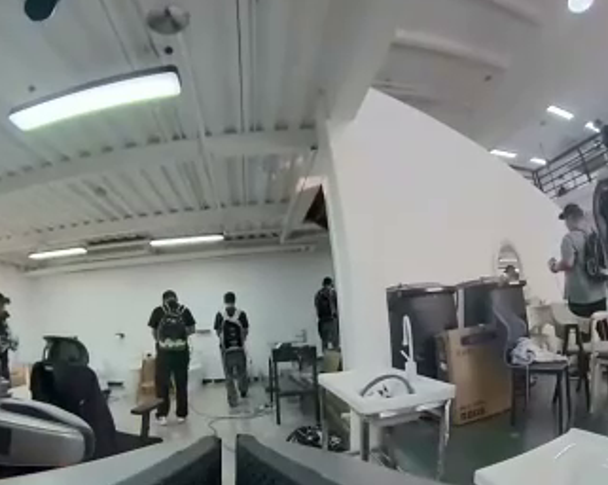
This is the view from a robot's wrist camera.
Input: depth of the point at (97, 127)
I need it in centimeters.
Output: around 224 cm
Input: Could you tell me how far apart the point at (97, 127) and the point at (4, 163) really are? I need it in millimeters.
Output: around 1296 mm
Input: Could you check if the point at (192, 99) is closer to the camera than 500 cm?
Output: yes
